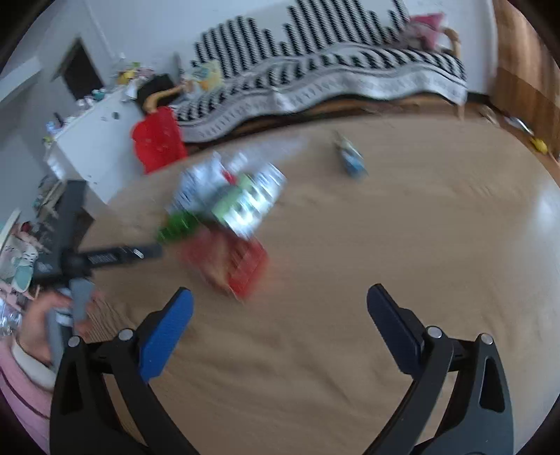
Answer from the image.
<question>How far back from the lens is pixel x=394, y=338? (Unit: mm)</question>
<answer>76 mm</answer>
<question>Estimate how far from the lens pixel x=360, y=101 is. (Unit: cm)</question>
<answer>71.6 cm</answer>
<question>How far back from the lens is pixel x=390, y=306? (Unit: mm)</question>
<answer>85 mm</answer>
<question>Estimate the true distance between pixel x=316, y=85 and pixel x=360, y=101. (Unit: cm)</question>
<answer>18.9 cm</answer>
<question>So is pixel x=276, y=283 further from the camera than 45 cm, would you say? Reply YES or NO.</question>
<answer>NO</answer>
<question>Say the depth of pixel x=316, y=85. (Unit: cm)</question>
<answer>70.5 cm</answer>
